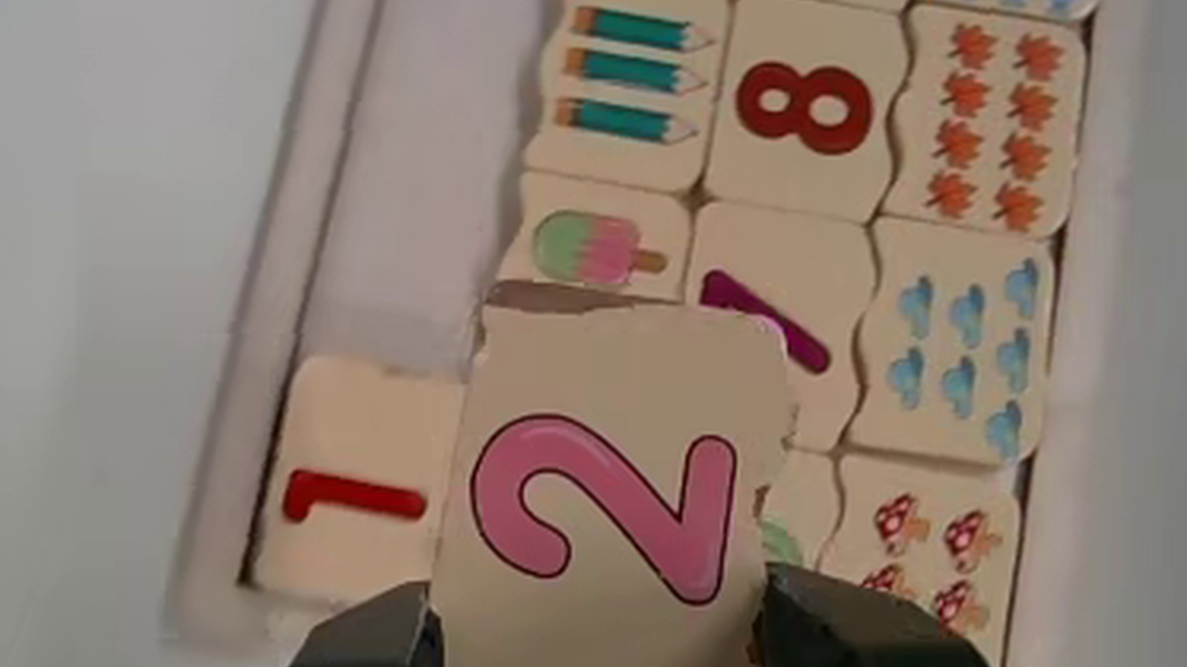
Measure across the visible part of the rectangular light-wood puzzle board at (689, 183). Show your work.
True span ≈ 13.1 cm
Edge pixels: (285, 143), (1119, 227)
Apparent span = √((1119 - 285)² + (227 - 143)²) = 838 px
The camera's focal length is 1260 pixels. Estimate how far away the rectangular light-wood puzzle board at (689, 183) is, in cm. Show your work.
Depth = focal length × true span / apparent span = 1260 × 13.1 / 838 = 19.7 cm
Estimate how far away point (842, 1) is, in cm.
19.7
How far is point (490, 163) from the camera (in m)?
0.20
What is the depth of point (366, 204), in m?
0.20
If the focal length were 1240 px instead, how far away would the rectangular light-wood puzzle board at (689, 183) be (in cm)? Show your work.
Depth = focal length × true span / apparent span = 1240 × 13.1 / 838 = 19.4 cm
